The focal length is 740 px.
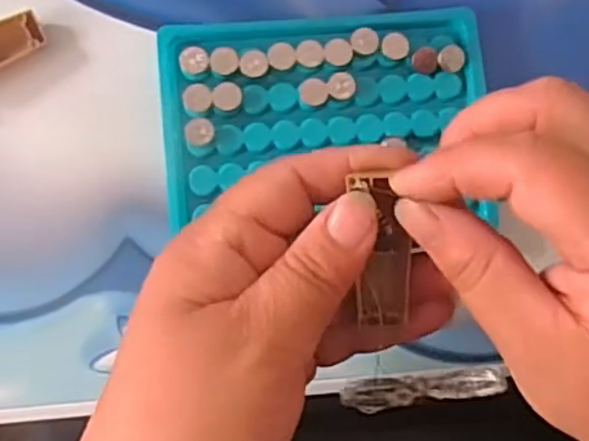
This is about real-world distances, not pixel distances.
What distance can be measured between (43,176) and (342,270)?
0.147 m

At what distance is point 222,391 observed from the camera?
0.654ft

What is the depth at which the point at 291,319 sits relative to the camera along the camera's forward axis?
0.689 ft

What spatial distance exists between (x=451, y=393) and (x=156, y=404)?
102mm

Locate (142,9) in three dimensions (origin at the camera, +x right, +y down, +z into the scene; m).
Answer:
(-0.064, -0.088, 0.306)

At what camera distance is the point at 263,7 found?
0.308 meters

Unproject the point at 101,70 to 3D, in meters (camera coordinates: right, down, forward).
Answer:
(-0.079, -0.062, 0.302)

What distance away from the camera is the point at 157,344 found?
8.13 inches

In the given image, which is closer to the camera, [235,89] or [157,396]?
[157,396]

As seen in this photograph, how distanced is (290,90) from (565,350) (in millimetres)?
154

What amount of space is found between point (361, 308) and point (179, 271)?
6.1cm

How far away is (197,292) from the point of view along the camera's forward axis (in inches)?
8.24

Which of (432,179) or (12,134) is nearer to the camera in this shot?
(432,179)

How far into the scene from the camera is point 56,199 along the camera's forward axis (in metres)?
0.304

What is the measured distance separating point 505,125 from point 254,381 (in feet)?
0.329

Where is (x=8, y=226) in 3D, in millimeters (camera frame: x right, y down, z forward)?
(-114, 2, 304)

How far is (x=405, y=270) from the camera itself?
9.24 inches

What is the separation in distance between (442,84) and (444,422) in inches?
5.63

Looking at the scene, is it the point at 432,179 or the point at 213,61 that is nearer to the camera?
the point at 432,179

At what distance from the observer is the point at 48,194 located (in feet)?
0.997

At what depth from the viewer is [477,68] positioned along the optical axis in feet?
0.992
